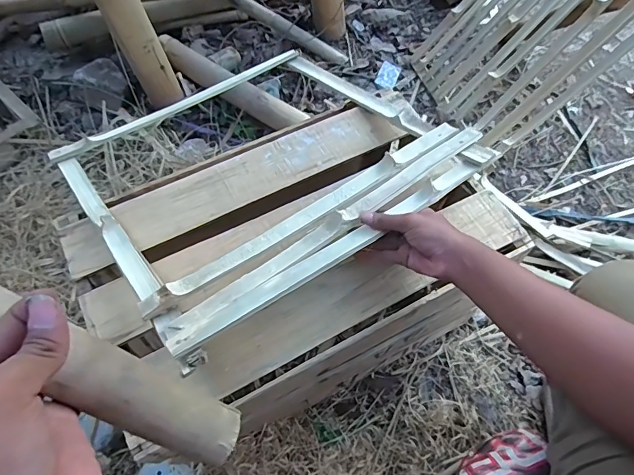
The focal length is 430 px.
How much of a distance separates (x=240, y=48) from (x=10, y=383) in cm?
130.5

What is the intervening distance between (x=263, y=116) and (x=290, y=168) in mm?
518

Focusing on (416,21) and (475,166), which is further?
(416,21)

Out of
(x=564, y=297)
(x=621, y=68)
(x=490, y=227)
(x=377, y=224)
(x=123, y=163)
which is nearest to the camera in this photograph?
(x=564, y=297)

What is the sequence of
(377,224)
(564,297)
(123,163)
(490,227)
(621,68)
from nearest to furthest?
(564,297)
(377,224)
(490,227)
(123,163)
(621,68)

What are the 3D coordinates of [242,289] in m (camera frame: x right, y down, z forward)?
(-0.089, 0.063, 0.514)

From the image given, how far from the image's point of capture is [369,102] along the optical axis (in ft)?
2.34

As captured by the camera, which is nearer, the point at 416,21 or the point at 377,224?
the point at 377,224

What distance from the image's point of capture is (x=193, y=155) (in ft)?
3.58

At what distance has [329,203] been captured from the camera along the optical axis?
1.921ft

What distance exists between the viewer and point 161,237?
0.61m

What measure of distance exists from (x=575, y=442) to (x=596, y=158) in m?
0.90

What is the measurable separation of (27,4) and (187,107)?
0.46 m

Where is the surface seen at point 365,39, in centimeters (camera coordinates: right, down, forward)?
(15.0, -61.2, 133.1)

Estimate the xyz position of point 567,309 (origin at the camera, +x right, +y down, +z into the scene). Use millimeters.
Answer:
(242, 70, 416)

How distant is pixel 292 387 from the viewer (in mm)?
768

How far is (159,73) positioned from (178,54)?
14.3cm

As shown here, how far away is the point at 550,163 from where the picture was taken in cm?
109.7

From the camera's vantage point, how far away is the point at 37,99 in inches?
49.18

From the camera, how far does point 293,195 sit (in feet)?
2.30

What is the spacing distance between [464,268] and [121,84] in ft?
3.60

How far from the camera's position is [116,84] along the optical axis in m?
1.18

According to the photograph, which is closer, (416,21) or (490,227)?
(490,227)
